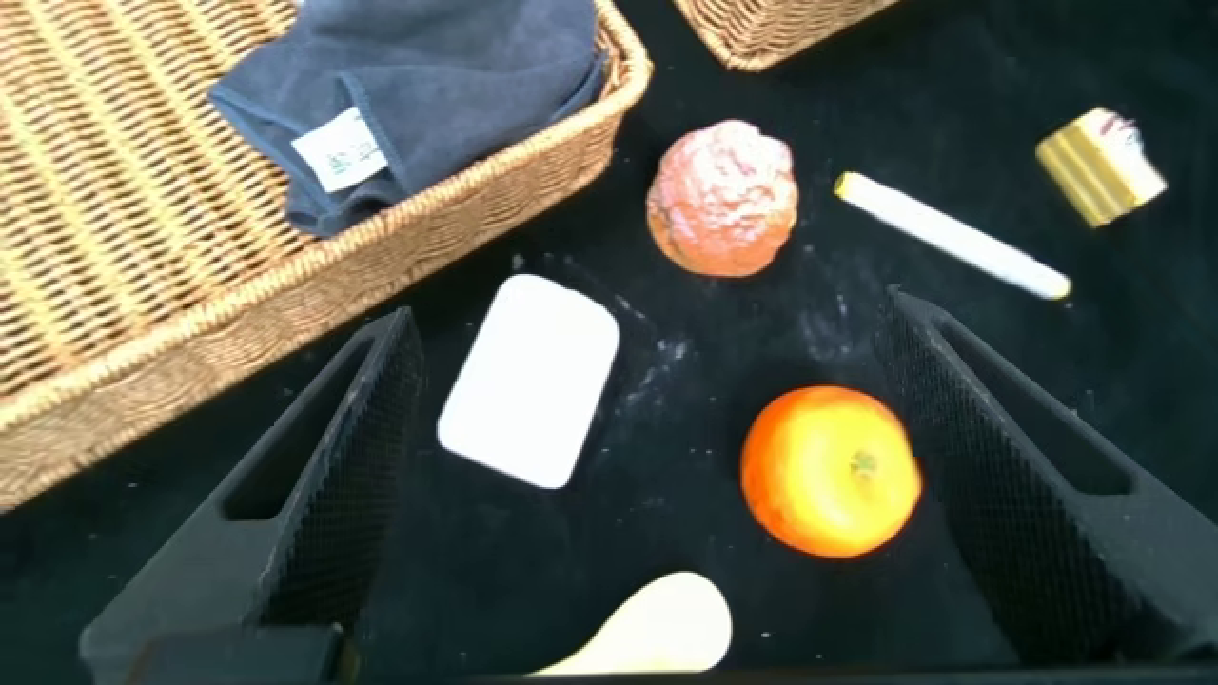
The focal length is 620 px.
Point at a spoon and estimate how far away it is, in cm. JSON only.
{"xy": [667, 634], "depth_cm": 25.9}
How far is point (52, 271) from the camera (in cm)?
24.6
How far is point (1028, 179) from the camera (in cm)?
39.8
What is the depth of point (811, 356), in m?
0.324
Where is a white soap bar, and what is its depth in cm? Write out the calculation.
Location: (518, 411)
Opposite edges: (497, 468), (568, 289)
Apparent size = √((568 - 497)² + (468 - 289)²) = 193 px
Real size ≈ 8.4 cm
Distance = focal length × real size / apparent size = 620 × 8.4 / 193 = 27.0 cm
